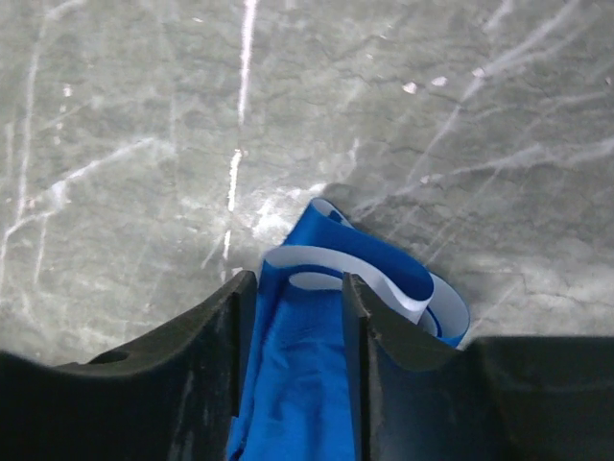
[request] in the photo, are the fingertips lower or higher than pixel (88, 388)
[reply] Higher
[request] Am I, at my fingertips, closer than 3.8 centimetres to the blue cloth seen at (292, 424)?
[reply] No
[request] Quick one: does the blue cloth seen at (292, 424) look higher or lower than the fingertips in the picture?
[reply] Lower
